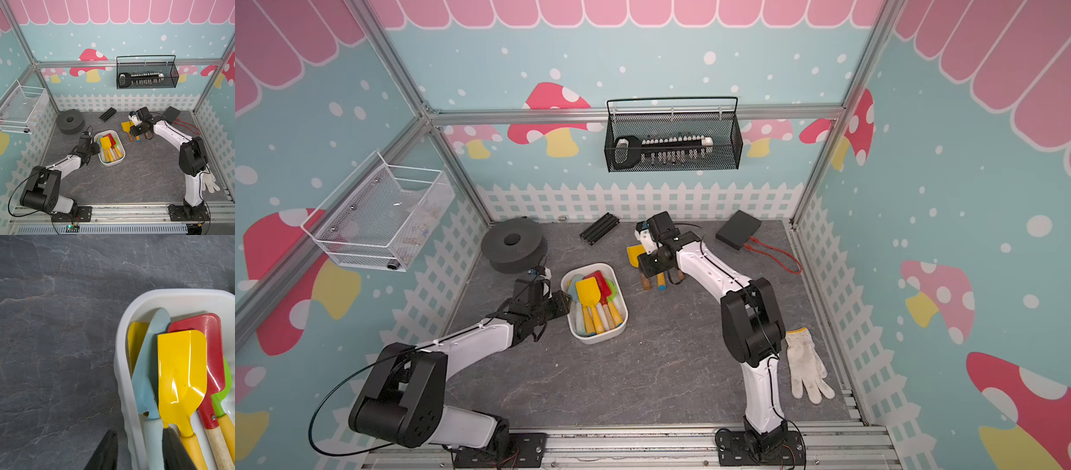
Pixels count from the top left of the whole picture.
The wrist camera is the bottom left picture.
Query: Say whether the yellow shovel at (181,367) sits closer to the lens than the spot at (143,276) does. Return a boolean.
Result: true
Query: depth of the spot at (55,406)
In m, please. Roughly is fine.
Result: 0.14 metres.
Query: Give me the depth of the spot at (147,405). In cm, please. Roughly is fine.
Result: The depth is 14 centimetres.
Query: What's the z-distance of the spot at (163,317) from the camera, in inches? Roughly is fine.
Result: Somewhere near 6 inches.
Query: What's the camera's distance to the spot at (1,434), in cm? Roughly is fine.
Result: That's 13 centimetres.
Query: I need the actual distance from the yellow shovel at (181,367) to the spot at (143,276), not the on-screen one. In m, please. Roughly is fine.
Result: Around 0.13 metres, point to point.
